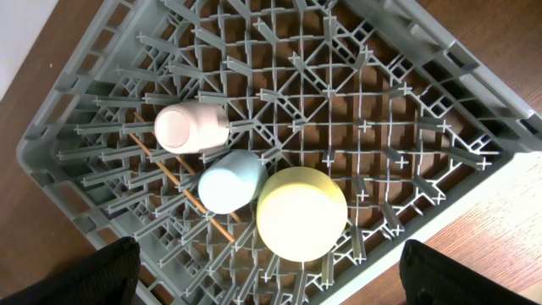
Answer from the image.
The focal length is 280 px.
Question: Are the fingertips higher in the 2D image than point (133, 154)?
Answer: no

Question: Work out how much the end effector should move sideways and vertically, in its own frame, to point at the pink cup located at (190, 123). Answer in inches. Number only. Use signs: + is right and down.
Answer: [-3.6, 1.2]

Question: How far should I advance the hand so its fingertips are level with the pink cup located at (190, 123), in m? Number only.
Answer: 0.230

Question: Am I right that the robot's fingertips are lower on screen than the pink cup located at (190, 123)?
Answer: yes

